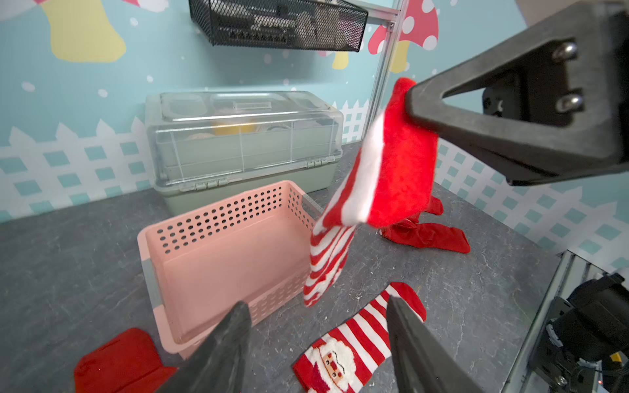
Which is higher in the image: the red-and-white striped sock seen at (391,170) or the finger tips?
The red-and-white striped sock seen at (391,170).
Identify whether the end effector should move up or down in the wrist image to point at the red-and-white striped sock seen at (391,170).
Up.
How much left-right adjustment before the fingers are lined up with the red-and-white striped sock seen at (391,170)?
Right by 32 mm.
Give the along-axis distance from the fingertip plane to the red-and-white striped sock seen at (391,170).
28 mm.
